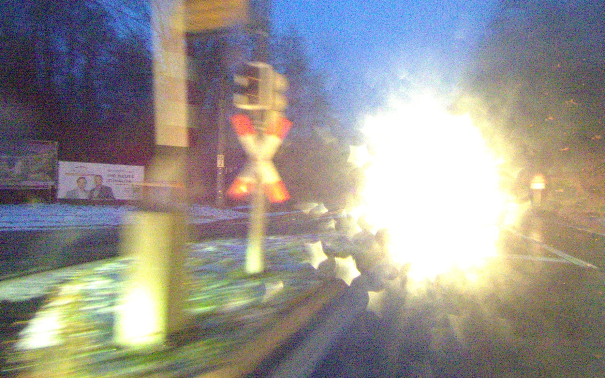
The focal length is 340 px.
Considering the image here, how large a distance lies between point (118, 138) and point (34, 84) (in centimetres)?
843

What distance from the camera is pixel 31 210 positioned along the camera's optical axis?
1268cm

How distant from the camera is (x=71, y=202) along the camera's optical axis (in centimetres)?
1505

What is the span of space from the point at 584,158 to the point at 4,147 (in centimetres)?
3979

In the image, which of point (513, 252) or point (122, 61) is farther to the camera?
point (513, 252)

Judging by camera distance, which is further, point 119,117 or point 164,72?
point 119,117

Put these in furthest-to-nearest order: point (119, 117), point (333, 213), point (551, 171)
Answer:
1. point (551, 171)
2. point (119, 117)
3. point (333, 213)

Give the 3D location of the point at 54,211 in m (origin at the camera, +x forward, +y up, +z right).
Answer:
(12.78, -0.81, -9.29)

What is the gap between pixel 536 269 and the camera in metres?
26.9

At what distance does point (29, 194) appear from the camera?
1544 centimetres

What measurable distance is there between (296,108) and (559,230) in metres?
31.0

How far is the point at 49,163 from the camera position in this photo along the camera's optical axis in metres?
15.0

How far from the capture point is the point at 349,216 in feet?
57.7

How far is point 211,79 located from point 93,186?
15.6m

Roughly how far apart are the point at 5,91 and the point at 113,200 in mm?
13774

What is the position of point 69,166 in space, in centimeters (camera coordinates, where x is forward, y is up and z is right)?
(1534, 99, -1048)

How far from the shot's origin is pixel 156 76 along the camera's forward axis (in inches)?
112

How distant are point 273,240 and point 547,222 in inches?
1119

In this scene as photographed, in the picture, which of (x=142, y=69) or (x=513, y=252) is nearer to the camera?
(x=142, y=69)

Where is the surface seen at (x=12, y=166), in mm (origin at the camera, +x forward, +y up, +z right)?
(14279, 910, -12122)

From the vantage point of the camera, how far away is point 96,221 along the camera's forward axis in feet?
36.6

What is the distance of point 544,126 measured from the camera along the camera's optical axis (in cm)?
2929

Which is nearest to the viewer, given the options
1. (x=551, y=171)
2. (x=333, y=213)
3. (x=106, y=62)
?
(x=106, y=62)
